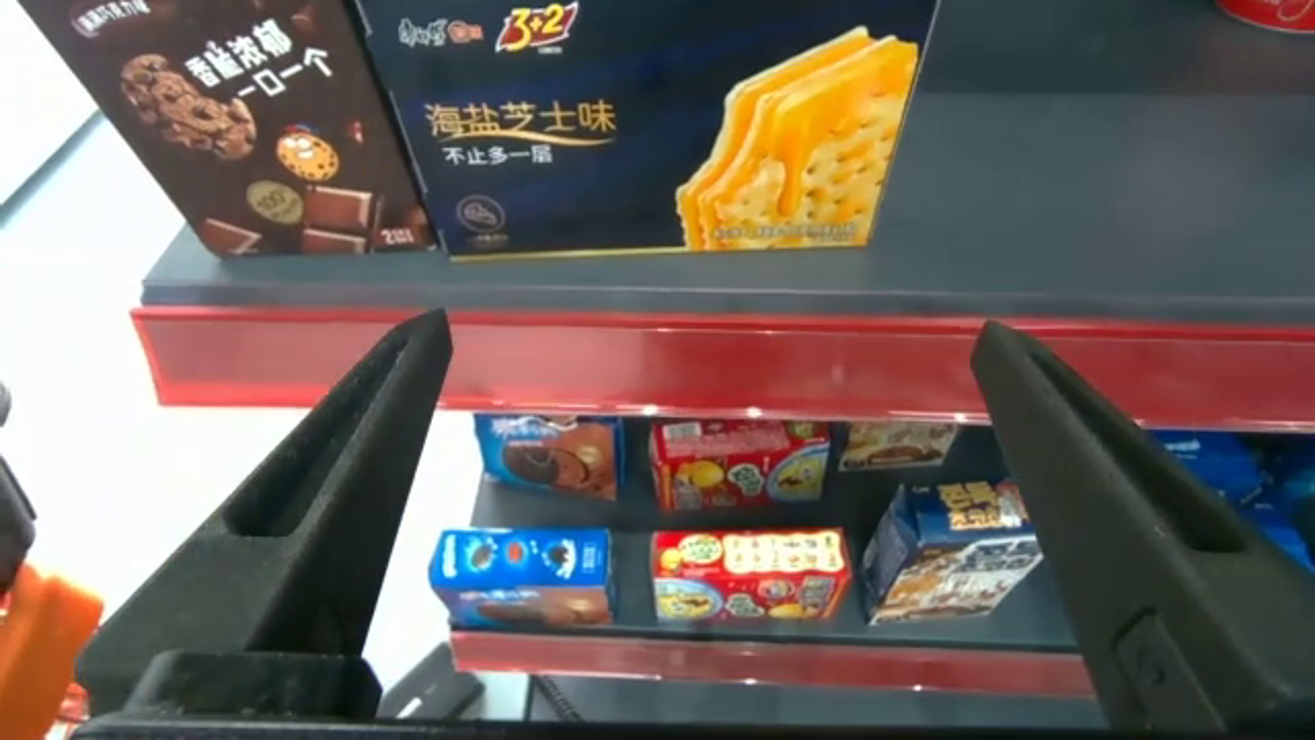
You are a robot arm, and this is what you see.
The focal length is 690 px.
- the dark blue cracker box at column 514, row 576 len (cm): 13
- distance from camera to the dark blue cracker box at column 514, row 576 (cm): 51
